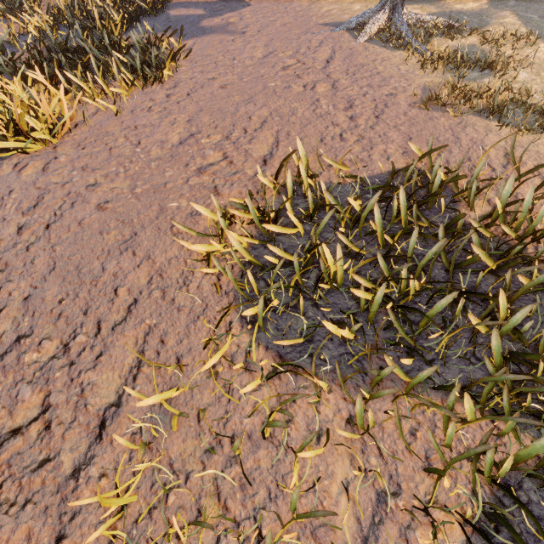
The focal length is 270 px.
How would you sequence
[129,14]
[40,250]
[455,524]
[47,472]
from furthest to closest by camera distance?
[129,14], [40,250], [47,472], [455,524]

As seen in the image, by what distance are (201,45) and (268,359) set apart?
11.2 metres

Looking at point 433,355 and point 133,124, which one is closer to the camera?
point 433,355

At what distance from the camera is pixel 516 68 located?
22.1 ft

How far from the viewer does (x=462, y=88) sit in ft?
21.7

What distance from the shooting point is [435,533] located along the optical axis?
7.67ft

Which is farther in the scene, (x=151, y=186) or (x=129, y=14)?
(x=129, y=14)

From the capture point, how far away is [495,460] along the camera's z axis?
2711 mm

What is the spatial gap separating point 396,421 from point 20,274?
5.91 meters

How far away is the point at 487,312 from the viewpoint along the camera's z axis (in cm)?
321

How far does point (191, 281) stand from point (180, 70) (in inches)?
314

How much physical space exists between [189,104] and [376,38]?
20.3ft

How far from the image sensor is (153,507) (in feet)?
8.77

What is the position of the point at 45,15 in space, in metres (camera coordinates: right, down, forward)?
(-9.19, -10.40, 11.04)

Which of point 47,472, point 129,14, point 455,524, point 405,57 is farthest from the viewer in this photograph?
point 129,14

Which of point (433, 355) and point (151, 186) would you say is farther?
point (151, 186)

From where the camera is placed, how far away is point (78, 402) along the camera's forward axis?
3.32m

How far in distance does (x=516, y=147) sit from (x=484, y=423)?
534 centimetres

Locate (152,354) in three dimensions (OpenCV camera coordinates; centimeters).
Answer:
(-154, 106, 351)

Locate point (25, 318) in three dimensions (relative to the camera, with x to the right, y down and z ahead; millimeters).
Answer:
(-3696, 696, 4086)

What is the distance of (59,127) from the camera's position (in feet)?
19.5

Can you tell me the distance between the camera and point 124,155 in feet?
19.4

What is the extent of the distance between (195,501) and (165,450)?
1.87ft
